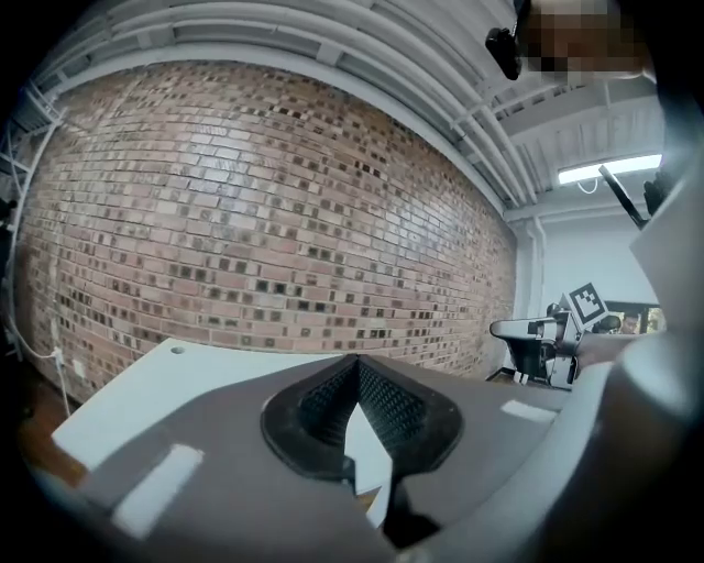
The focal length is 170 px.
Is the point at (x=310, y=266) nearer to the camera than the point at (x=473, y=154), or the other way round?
point at (x=310, y=266)
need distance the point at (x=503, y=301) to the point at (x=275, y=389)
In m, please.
2.744
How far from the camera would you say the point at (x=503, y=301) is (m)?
1.817
